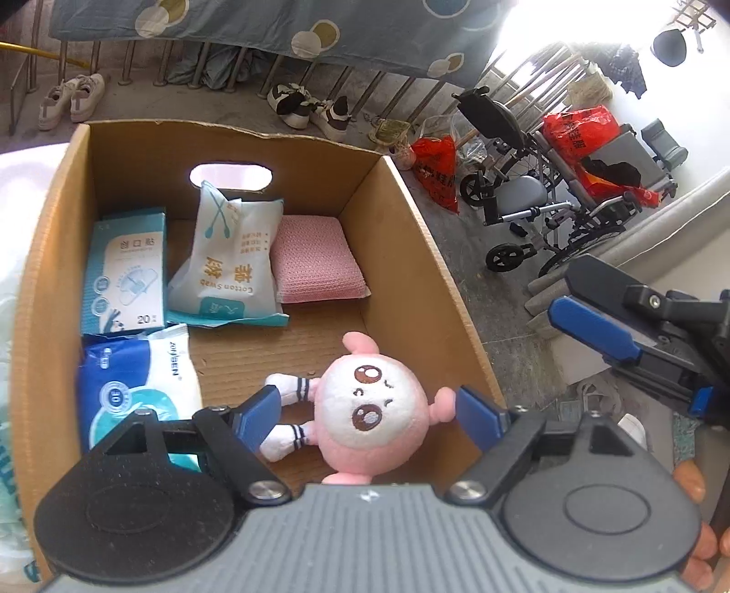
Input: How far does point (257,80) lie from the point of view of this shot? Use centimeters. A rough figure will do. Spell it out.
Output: one hundred thirteen centimetres
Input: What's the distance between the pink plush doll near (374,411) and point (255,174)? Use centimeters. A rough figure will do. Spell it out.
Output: twenty-three centimetres
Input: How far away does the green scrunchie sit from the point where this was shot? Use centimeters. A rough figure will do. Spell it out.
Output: not in view
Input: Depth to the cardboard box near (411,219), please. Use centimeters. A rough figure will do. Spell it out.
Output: twenty-nine centimetres
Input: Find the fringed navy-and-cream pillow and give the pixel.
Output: not in frame
